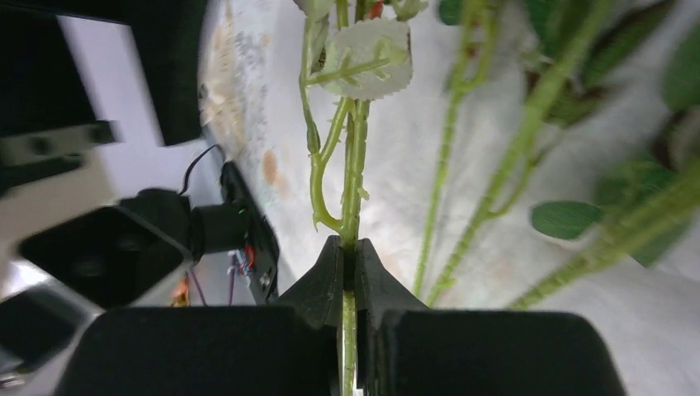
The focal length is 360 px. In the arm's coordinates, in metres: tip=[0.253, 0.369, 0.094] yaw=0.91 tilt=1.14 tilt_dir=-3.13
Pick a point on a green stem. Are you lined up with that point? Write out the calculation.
Green stem: at (550, 84)
Going straight down, the gripper lands at: (473, 226)
Error right in the picture ≈ 0.043 m
Error up in the picture ≈ 0.069 m
Picture right, in the arm's axes = (cos(yaw), sin(yaw)) = (cos(0.91), sin(0.91)) = (0.614, 0.790)
Picture up, in the arm's axes = (-sin(yaw), cos(yaw)) = (-0.790, 0.614)
Move = error right × picture right + error up × picture up = 0.043 × (0.614, 0.790) + 0.069 × (-0.790, 0.614) = (-0.028, 0.076) m
Goal = tip + move = (0.253, 0.369) + (-0.028, 0.076) = (0.225, 0.445) m
Distance to move = √((-0.028)² + 0.076²) = 0.081 m
Lined up (within 0.02 m)? 0.081 ≥ 0.02, so no
